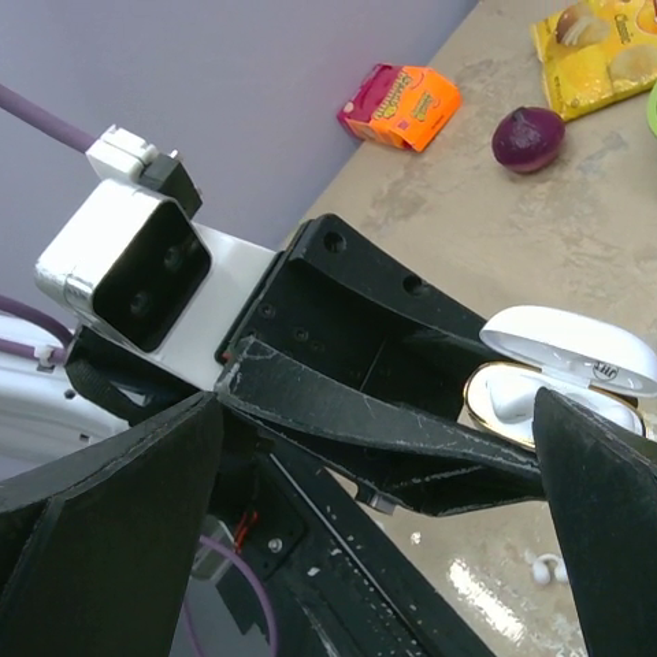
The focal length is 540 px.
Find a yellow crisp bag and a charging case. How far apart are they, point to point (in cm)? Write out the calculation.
Yellow crisp bag: at (605, 51), depth ≈ 58.2 cm
Charging case: at (581, 356), depth ≈ 14.7 cm
Gap across the image ≈ 37.0 cm
Depth gap = 58.2 − 14.7 = 43.5 cm
Straight-line distance = √(gap across the image² + depth gap²) = √(37.0² + 43.5²) = 57.1 cm
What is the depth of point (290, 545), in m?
0.528
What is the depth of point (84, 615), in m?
0.080
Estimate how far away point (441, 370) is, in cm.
20.6
